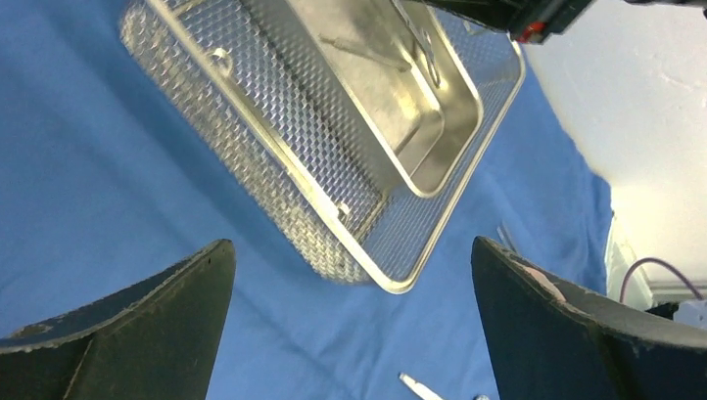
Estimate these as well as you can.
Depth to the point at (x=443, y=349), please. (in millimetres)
400 mm.
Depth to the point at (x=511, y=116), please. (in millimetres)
574 mm.
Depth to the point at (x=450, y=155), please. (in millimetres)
393 mm.
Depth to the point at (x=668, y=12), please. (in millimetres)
557 mm.
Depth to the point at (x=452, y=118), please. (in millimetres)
448 mm.
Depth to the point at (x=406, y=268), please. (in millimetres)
292 mm.
